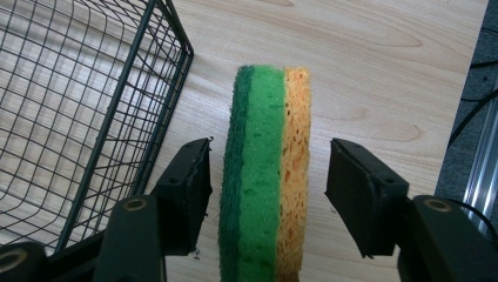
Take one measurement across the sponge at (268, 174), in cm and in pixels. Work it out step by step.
Real size ≈ 2.5 cm
Edge pixels: (225, 172), (307, 176)
Apparent size = √((307 - 225)² + (176 - 172)²) = 82 px
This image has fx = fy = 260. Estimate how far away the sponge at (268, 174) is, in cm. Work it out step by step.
Depth = focal length × real size / apparent size = 260 × 2.5 / 82 = 7.9 cm
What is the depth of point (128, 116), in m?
0.174
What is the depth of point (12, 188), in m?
0.173
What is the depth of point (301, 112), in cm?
7.9
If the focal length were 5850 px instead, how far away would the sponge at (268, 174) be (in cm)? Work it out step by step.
Depth = focal length × real size / apparent size = 5850 × 2.5 / 82 = 178.4 cm
